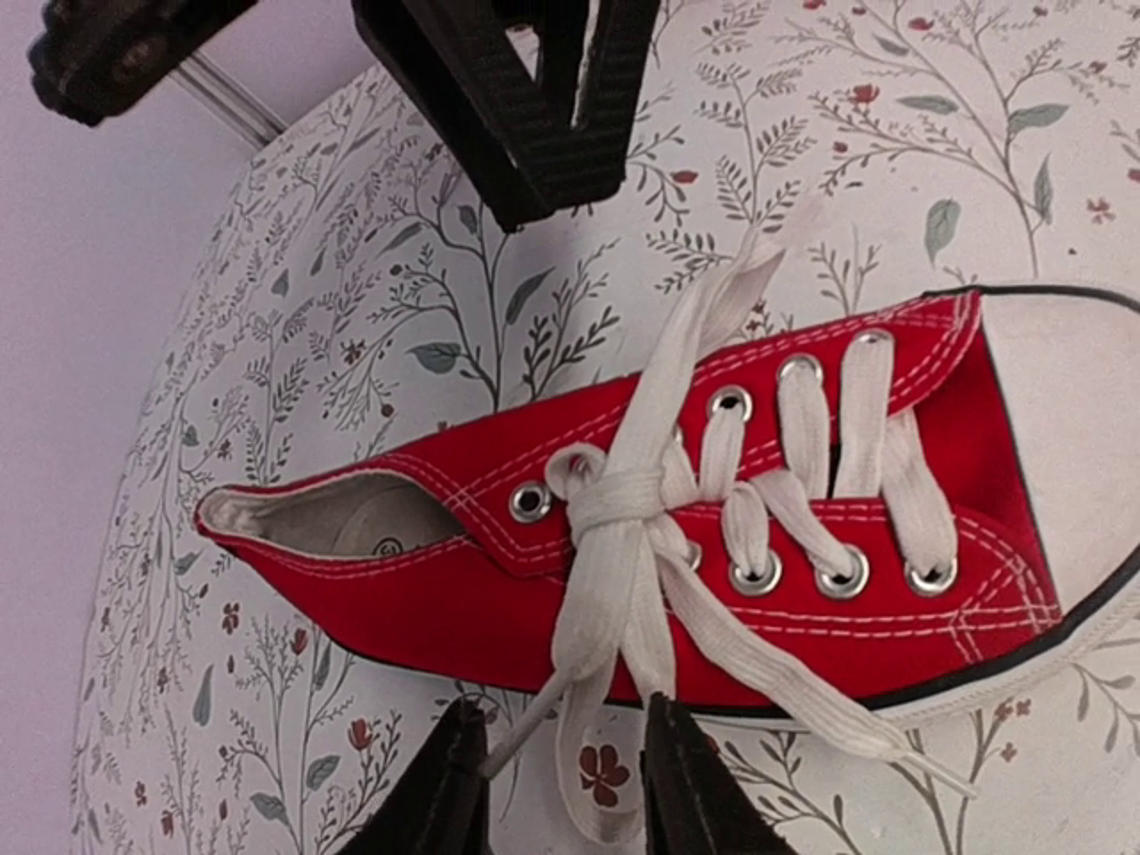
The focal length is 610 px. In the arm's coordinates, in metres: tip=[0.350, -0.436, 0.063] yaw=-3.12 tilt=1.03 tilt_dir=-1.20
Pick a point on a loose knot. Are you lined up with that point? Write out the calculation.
Loose knot: pixel (615, 501)
Where the gripper would land if lowered vertically: (626, 724)
Gap right in the picture ≈ 0.011 m
Gap up in the picture ≈ 0.039 m
Picture right, in the arm's axes = (cos(yaw), sin(yaw)) = (cos(-3.12), sin(-3.12)) = (-1.000, -0.022)
Picture up, in the arm's axes = (-sin(yaw), cos(yaw)) = (0.022, -1.000)
Move = gap right × picture right + gap up × picture up = 0.011 × (-1.000, -0.022) + 0.039 × (0.022, -1.000) = (-0.010, -0.039) m
Target = tip + move = (0.350, -0.436) + (-0.010, -0.039) = (0.340, -0.475) m
Distance to move = √((-0.010)² + (-0.039)²) = 0.040 m
Lined up (within 0.02 m)? 0.040 ≥ 0.02, so no
